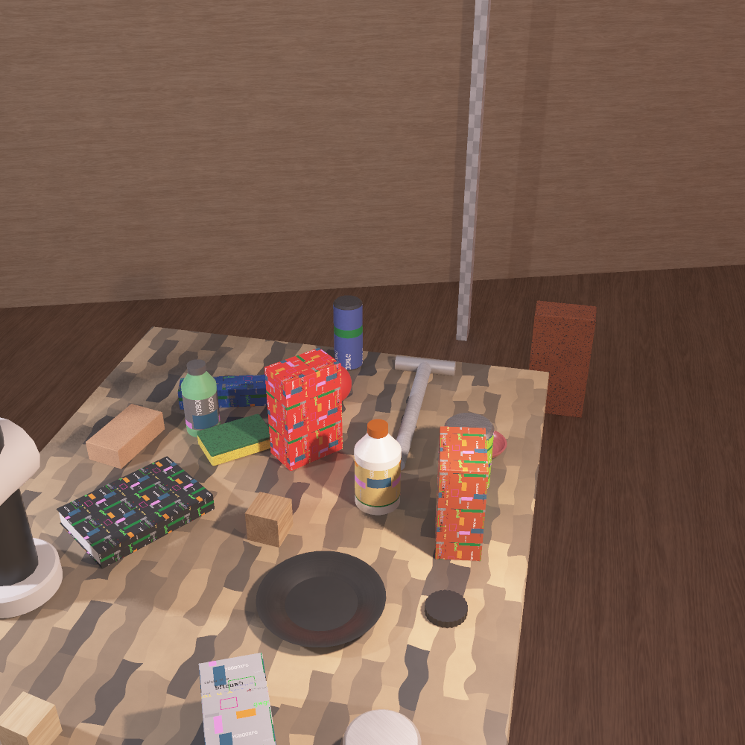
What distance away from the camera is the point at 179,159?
3566 millimetres

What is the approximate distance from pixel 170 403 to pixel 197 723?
670mm

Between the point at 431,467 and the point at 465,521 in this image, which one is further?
the point at 431,467

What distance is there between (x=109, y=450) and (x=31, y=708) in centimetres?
48.8

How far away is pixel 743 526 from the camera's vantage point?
2638 millimetres

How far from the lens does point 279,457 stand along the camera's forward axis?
1.43m

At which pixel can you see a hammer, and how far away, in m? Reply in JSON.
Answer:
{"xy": [417, 394], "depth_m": 1.552}

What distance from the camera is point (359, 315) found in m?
1.61

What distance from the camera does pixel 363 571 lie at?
1.21m

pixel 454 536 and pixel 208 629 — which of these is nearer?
pixel 208 629

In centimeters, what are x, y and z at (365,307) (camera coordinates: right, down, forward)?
(-3.0, -27.7, 380.6)

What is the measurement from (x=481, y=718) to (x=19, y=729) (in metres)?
0.51

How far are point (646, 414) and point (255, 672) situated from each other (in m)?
2.40

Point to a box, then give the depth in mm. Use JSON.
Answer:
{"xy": [125, 436], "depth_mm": 1431}

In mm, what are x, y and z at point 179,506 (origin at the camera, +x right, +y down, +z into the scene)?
(-279, 194, 1298)

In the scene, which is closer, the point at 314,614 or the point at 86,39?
the point at 314,614

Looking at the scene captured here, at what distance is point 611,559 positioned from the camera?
8.267 feet

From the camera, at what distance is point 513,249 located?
3.97 metres

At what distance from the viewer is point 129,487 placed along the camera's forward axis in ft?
4.38
